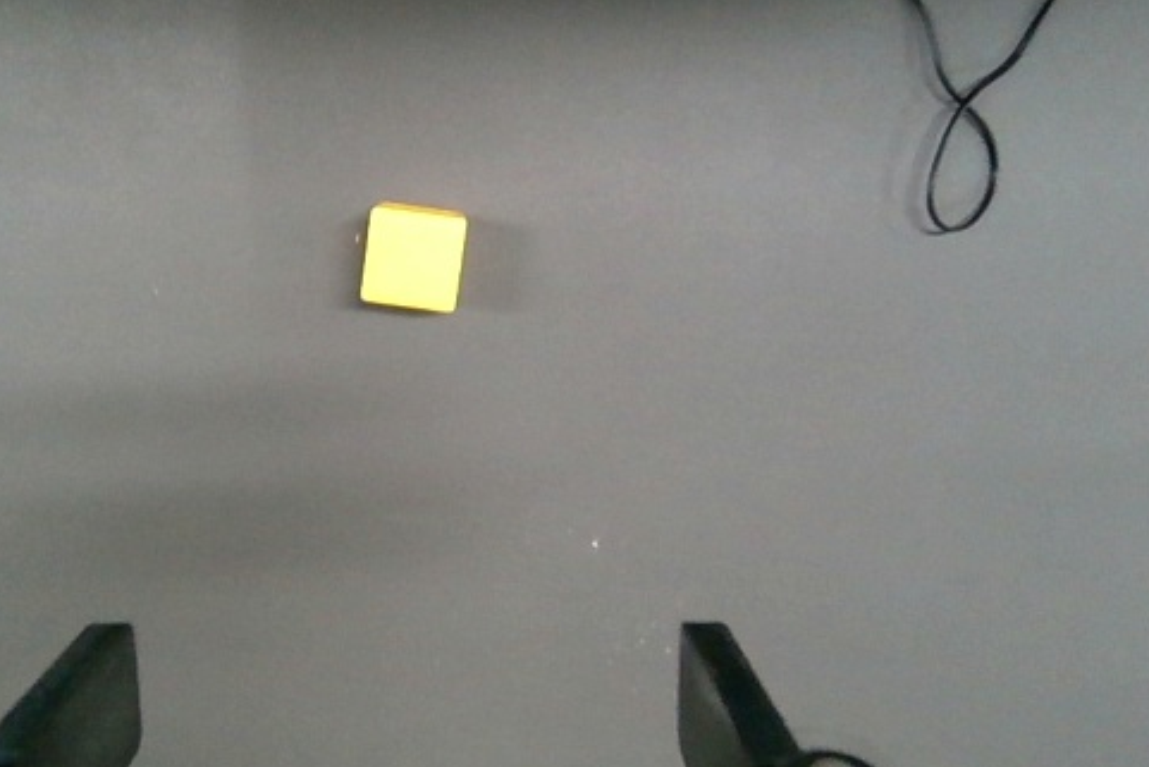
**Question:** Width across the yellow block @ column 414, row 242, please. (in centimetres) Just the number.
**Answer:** 5

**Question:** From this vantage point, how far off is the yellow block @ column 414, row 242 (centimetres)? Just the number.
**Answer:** 49

